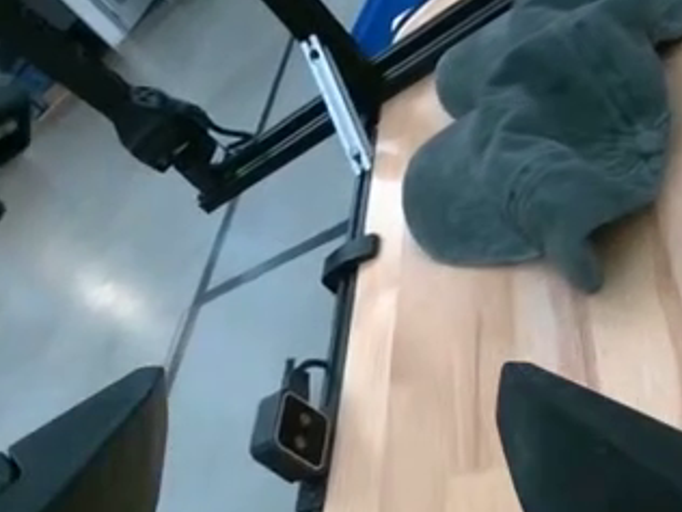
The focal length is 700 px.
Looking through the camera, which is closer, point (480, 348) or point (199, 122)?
point (480, 348)

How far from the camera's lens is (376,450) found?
0.455 meters

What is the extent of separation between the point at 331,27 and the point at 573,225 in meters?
0.422

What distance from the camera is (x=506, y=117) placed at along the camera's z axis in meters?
0.461

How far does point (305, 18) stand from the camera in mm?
718

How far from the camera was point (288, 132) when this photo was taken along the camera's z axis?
866mm

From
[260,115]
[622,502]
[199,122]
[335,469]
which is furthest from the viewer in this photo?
[260,115]

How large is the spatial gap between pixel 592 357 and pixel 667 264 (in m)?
0.067

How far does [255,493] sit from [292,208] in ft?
4.181

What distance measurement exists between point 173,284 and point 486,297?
281.8 centimetres

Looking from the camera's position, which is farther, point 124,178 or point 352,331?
point 124,178

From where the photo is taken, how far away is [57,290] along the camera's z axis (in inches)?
169.60

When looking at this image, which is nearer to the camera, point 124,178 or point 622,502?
point 622,502

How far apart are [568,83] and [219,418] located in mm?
1946

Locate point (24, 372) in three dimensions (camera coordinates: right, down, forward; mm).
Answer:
(-1805, 665, 3758)

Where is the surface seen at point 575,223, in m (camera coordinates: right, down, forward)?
(0.127, -0.017, 0.398)

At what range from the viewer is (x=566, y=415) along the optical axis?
89 mm

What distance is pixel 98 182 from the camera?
16.594ft

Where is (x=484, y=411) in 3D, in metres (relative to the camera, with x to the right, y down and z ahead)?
(0.083, 0.092, 0.419)

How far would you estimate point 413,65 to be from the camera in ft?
2.482

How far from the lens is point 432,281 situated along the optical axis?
1.739 feet

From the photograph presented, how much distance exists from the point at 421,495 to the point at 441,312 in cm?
13.7

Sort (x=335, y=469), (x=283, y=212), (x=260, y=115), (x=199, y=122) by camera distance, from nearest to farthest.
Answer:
(x=335, y=469) < (x=199, y=122) < (x=283, y=212) < (x=260, y=115)
